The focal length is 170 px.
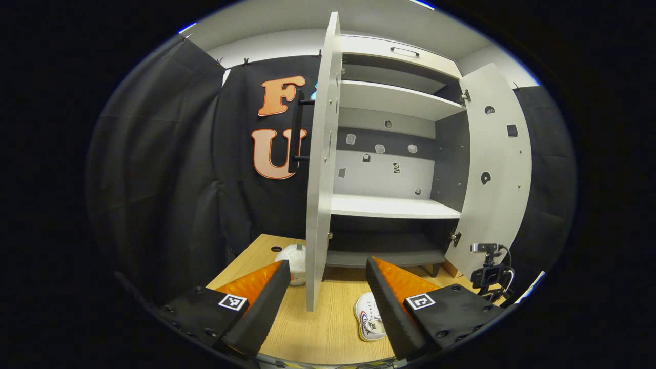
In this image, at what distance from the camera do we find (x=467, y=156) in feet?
1.457

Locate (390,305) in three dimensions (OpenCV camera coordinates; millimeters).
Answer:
(38, 83, 70)

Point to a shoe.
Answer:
(368, 318)

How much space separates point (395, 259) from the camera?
49.9 cm

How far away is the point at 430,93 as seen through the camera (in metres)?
0.630

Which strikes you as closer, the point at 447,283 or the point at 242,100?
the point at 447,283

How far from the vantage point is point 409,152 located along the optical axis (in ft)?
2.356

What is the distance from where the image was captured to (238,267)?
1.796ft

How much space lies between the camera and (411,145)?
2.332 ft

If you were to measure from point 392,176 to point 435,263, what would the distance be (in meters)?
0.489

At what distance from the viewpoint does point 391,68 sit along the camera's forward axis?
49.6 centimetres

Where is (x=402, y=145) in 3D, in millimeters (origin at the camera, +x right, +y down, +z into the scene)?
(360, -231, 716)

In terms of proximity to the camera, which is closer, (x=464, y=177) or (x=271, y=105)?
(x=464, y=177)

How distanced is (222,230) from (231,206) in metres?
0.191

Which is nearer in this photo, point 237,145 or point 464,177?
point 464,177

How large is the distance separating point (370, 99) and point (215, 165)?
36.51 inches

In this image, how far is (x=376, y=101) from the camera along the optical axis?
0.594 metres

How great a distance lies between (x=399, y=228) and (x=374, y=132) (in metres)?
0.554
